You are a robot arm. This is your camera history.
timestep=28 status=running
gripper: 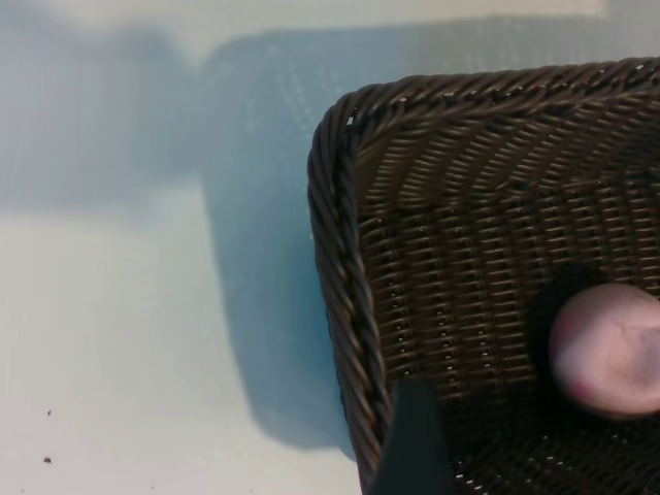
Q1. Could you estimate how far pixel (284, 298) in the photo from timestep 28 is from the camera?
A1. ~10.4 inches

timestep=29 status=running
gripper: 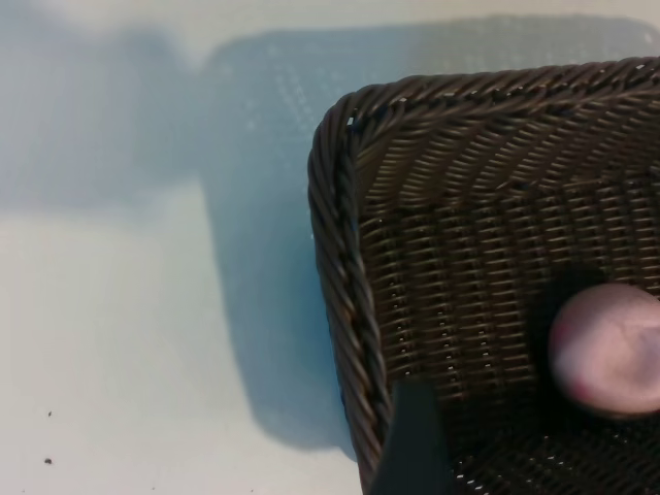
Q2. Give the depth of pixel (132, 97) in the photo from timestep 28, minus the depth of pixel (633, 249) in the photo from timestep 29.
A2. -1.5 inches

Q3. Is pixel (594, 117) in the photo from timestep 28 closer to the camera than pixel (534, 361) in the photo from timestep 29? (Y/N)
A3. Y

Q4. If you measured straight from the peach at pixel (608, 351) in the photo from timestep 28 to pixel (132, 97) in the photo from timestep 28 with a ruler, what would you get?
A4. ~10.0 inches

